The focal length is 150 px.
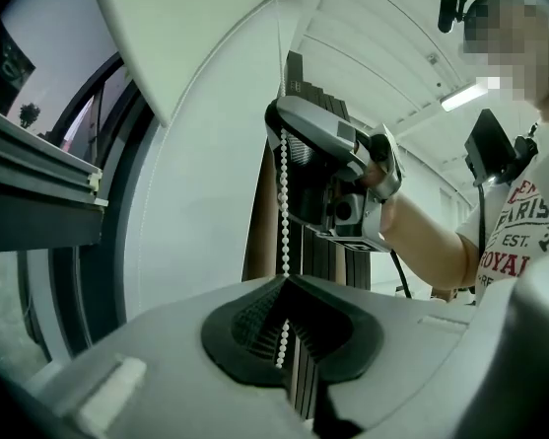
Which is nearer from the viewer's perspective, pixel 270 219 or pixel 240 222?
pixel 240 222

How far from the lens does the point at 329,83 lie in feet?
4.310

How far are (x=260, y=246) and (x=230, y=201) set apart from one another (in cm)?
13.0

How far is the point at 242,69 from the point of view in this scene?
287mm

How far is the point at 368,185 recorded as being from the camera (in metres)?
0.137

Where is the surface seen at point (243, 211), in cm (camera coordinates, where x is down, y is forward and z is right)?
(-1.5, 28.3, -5.9)

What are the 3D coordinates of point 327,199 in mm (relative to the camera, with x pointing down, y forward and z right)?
(-23, 165, 62)

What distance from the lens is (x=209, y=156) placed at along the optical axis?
0.887 ft

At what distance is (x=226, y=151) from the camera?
0.912 feet

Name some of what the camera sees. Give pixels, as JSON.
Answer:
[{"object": "bead chain", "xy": [284, 181]}]

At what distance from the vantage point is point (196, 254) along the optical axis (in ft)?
0.853

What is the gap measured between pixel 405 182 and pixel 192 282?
2.899 meters

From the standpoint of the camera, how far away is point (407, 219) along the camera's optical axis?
0.156 meters

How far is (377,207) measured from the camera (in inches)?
5.22

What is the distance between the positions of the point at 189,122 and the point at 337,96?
82.90 inches

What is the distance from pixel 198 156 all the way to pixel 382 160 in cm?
31.0

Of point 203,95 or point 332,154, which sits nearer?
point 332,154

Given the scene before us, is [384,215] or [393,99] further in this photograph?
[393,99]
